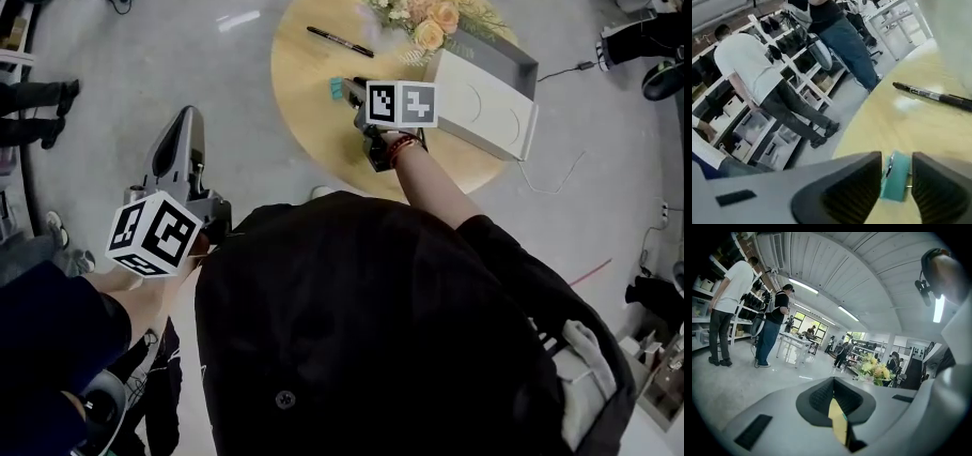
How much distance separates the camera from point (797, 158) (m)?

roughly 2.3 m

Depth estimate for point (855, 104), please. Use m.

roughly 2.1 m

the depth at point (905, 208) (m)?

roughly 0.1 m

